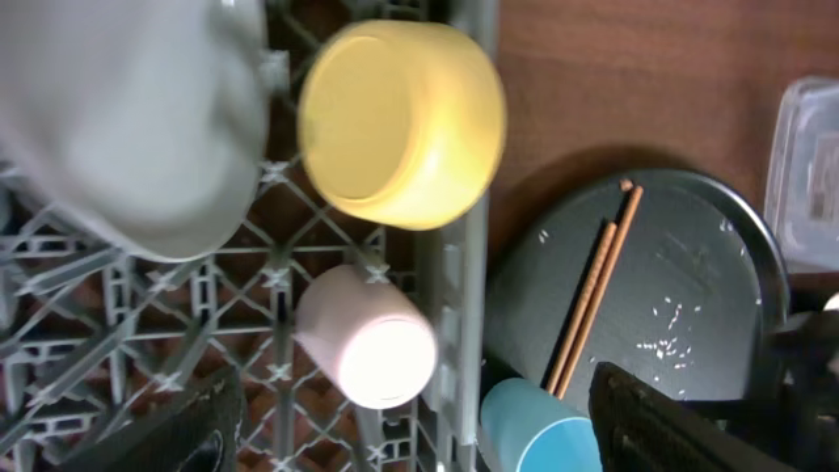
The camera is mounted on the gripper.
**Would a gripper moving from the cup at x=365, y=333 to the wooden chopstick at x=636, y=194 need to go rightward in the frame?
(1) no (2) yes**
2

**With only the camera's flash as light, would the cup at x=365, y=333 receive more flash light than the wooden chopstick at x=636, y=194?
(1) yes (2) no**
1

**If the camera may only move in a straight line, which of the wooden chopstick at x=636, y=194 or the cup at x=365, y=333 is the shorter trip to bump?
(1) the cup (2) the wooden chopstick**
1

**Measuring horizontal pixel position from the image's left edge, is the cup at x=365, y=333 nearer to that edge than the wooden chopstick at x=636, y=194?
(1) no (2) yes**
2

